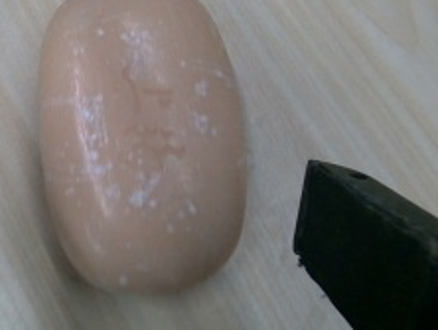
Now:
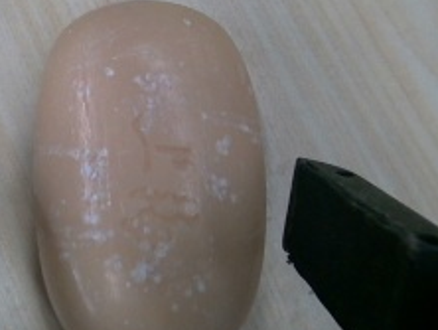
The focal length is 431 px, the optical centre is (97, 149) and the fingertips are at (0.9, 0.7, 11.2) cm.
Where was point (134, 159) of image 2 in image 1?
[125, 102]
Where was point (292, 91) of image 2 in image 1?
[262, 54]
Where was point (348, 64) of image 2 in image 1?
[308, 28]
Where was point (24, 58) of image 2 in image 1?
[25, 39]
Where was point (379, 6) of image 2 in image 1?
out of view
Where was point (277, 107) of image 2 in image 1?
[250, 69]
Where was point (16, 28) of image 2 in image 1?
[17, 14]
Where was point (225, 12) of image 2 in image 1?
out of view
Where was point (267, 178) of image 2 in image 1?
[247, 130]
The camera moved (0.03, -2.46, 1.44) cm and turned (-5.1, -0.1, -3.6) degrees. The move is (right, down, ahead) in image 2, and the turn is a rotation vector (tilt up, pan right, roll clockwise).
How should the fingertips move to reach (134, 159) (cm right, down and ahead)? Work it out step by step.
Match in image 1: (125, 102)
Lens distortion: small
Corrected for the turn = (125, 102) rotated by (5.1, 0.1, 3.6) degrees = (130, 65)
Parallax in y = 65 - 159 = -94 px
Pixels from centre = 65 - 149 = -84 px
Depth = (focal length * move down - pixels from centre * move ahead) / parallax = (431 * (-2.46) - (-84) * 1.44) / (-94) = (-1060.26 - (-120.96)) / (-94) = -939.3 / (-94) = 10.0 cm
Right of the camera = (x - centre x) * depth / focal length = (134 - 97) * 10.0 / 431 = 0.9 cm
Down from the camera = (y - centre y) * depth / focal length = (159 - 149) * 10.0 / 431 = 0.2 cm
Offset = (right, down, depth) - fingertips = (0.9, 0.2, 10.0) - (0.9, 0.7, 11.2) = (0.0, -0.5, -1.2) cm
Would closing now pinch that exact spot? yes
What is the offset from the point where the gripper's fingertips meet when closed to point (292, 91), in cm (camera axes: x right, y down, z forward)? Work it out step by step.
Match in image 1: (262, 54)
Lens distortion: small
Corrected for the turn = (262, 54) rotated by (5.1, 0.1, 3.6) degrees = (274, 24)
Parallax in y = 24 - 91 = -67 px
Pixels from centre = 24 - 149 = -125 px
Depth = (focal length * move down - pixels from centre * move ahead) / parallax = (431 * (-2.46) - (-125) * 1.44) / (-67) = (-1060.26 - (-180)) / (-67) = -880.26 / (-67) = 13.1 cm
Right of the camera = (x - centre x) * depth / focal length = (292 - 97) * 13.1 / 431 = 5.9 cm
Down from the camera = (y - centre y) * depth / focal length = (91 - 149) * 13.1 / 431 = -1.8 cm
Offset = (right, down, depth) - fingertips = (5.9, -1.8, 13.1) - (0.9, 0.7, 11.2) = (5.0, -2.5, 1.9) cm
Would closing now pinch that exact spot? no
